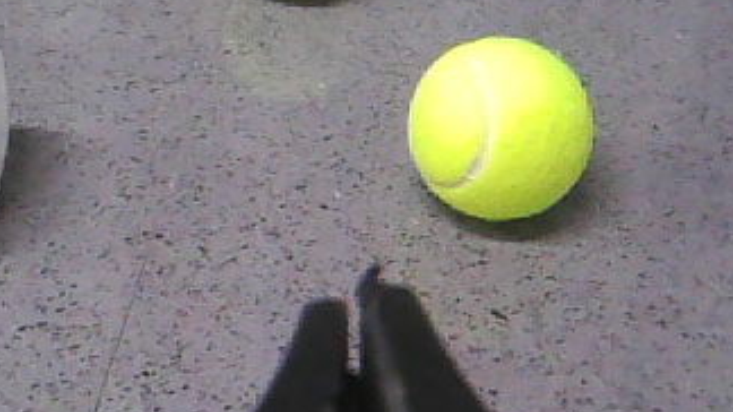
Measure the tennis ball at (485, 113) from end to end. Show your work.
Real size ≈ 6.4 cm
Edges: (434, 62), (564, 192)
Size in pixels = √((564 − 434)² + (192 − 62)²) = 184 px
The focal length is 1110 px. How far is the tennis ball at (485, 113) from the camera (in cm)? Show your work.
Depth = focal length × real size ÷ size in pixels = 1110 × 6.4 ÷ 184 = 38.6 cm
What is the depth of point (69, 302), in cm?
36.8
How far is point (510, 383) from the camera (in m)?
0.348
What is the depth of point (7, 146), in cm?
43.5
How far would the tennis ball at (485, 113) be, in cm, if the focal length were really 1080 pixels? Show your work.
Depth = focal length × real size ÷ size in pixels = 1080 × 6.4 ÷ 184 = 37.6 cm
